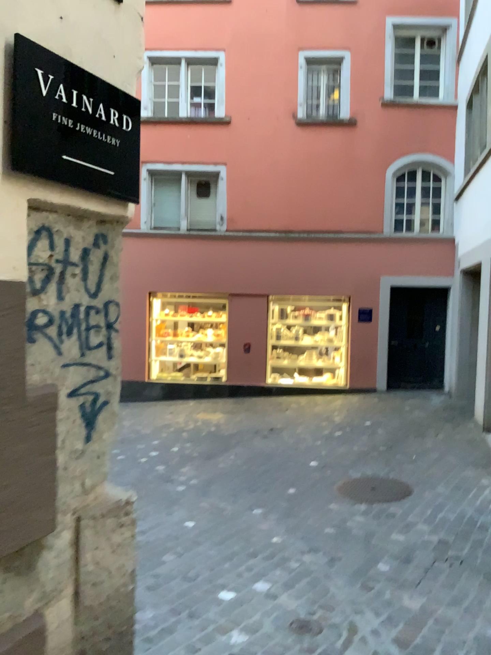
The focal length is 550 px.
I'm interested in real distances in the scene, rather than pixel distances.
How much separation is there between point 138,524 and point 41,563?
2.66 metres

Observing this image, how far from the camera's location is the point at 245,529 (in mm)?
4281

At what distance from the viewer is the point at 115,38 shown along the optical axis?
203 centimetres

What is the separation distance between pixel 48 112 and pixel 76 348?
81 centimetres

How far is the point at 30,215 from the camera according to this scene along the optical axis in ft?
5.81

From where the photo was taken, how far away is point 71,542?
2.00 m

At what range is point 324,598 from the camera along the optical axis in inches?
126

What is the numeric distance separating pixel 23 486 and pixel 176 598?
1751 mm

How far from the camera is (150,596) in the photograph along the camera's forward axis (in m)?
3.15

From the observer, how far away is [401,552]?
386cm

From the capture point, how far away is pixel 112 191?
2006mm

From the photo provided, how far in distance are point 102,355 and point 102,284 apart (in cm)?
28

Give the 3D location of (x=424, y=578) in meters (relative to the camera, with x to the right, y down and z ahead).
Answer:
(1.15, 1.64, 3.48)

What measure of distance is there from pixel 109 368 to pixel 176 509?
9.77 ft

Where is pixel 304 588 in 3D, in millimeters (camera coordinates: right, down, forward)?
(363, 1628, 3316)

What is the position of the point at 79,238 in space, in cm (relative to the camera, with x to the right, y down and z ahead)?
(-60, -30, 199)

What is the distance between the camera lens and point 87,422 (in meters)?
2.08
